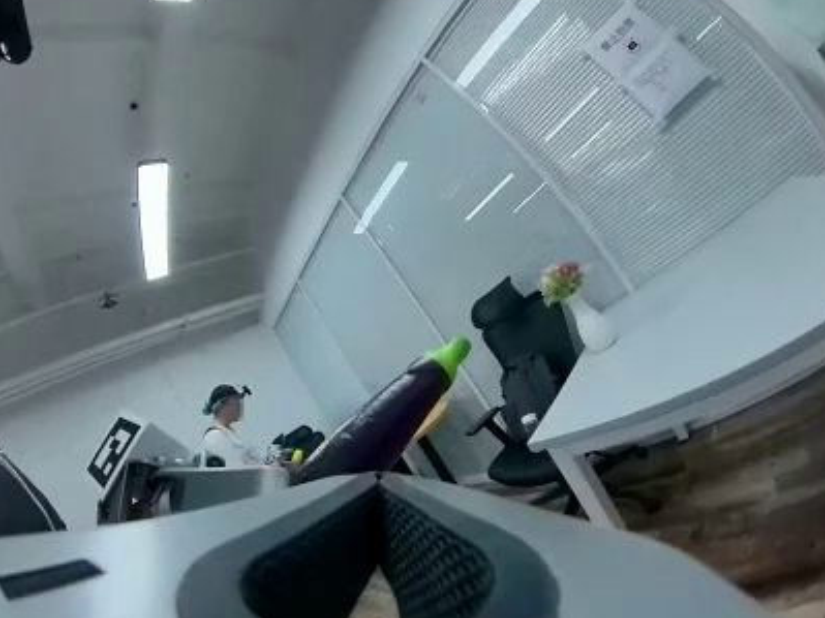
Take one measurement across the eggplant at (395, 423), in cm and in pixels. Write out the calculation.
Physical size ≈ 3.3 cm
Edge pixels: (372, 398), (412, 441)
Apparent size = √((412 − 372)² + (441 − 398)²) = 59 px
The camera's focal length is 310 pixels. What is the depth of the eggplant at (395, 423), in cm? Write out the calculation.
Depth = focal length × physical size / apparent size = 310 × 3.3 / 59 = 17.3 cm
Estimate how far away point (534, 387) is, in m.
1.325
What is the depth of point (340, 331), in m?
2.804
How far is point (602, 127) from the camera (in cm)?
103.8
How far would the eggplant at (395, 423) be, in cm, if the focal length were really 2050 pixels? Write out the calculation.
Depth = focal length × physical size / apparent size = 2050 × 3.3 / 59 = 114.7 cm
